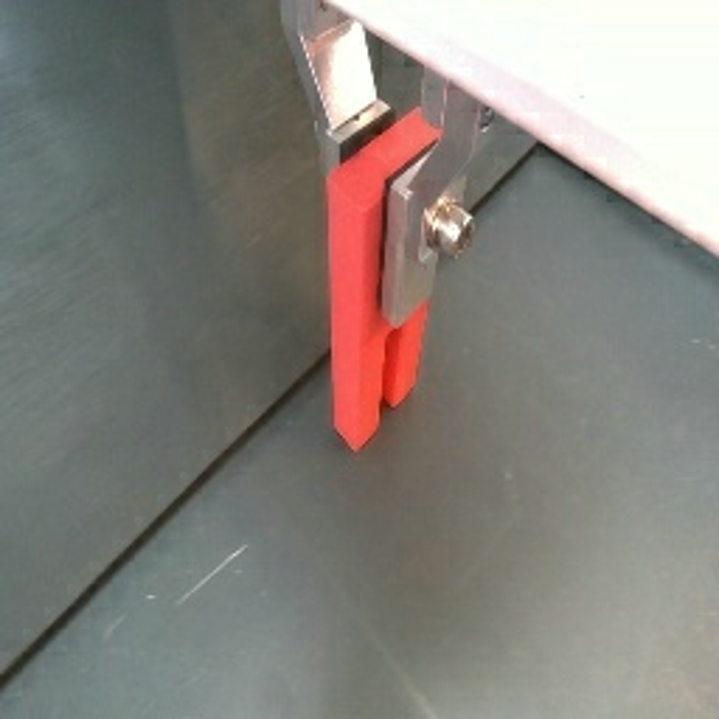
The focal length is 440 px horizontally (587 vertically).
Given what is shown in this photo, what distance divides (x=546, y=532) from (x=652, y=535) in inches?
1.70

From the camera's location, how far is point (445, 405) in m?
0.207

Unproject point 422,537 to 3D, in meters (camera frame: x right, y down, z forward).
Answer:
(0.029, 0.053, 0.178)

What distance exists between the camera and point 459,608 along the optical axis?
16.6 cm

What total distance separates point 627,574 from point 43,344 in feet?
0.745

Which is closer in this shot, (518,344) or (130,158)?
(130,158)

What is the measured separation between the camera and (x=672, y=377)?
213mm

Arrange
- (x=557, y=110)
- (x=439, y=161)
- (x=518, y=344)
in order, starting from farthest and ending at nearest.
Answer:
(x=518, y=344) → (x=439, y=161) → (x=557, y=110)

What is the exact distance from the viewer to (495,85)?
7.3cm

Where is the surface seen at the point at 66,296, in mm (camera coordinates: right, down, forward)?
(-102, -18, 157)

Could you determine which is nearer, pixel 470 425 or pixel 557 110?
pixel 557 110

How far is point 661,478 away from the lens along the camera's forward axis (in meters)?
0.189

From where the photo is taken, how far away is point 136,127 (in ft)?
0.548

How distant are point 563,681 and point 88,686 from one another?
0.168 meters

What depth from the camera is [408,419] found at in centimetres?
20.4

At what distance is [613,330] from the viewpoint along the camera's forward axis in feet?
0.746

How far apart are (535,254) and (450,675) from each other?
179 millimetres

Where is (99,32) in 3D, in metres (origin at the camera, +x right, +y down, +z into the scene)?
(-0.092, -0.091, 0.160)

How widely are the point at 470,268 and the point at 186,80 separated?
6.27 inches

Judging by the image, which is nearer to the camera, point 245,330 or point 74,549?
point 74,549

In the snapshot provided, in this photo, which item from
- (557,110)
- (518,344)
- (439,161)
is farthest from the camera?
(518,344)

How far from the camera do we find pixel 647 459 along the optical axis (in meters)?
0.193

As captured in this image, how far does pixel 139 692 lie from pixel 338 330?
11.9cm
